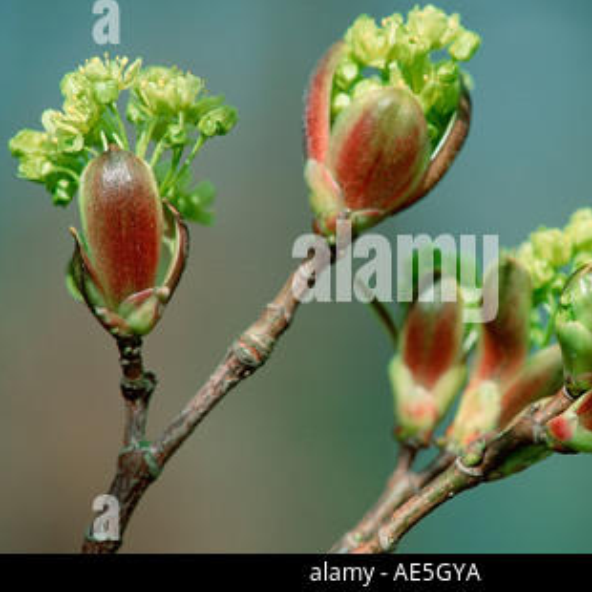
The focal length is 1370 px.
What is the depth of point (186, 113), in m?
0.114
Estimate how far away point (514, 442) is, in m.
0.112
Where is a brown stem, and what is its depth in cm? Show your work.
Position in the image: (216, 386)
Opposite edges: (83, 550), (331, 249)
Size in pixels = sqrt((331 - 83)^2 + (550 - 249)^2) = 390 px
Actual size: about 3.3 cm
Depth = focal length * actual size / size in pixels = 1370 * 3.3 / 390 = 11.6 cm
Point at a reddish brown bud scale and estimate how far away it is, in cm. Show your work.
Position in the image: (121, 222)
Opposite edges: (113, 146), (126, 296)
Size in pixels = sqrt((126 - 113)^2 + (296 - 146)^2) = 151 px
Actual size: about 1.2 cm
Depth = focal length * actual size / size in pixels = 1370 * 1.2 / 151 = 10.9 cm
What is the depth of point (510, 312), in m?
0.126
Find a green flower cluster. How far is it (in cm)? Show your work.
Position in the image: (104, 125)
Opposite edges: (10, 140), (235, 121)
Size in pixels = sqrt((235 - 10)^2 + (140 - 121)^2) = 226 px
Actual size: about 1.9 cm
Depth = focal length * actual size / size in pixels = 1370 * 1.9 / 226 = 11.5 cm
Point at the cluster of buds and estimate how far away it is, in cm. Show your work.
Position in the image: (384, 117)
Opposite edges: (327, 237), (438, 10)
Size in pixels = sqrt((438 - 327)^2 + (237 - 10)^2) = 253 px
Actual size: about 2.1 cm
Depth = focal length * actual size / size in pixels = 1370 * 2.1 / 253 = 11.4 cm
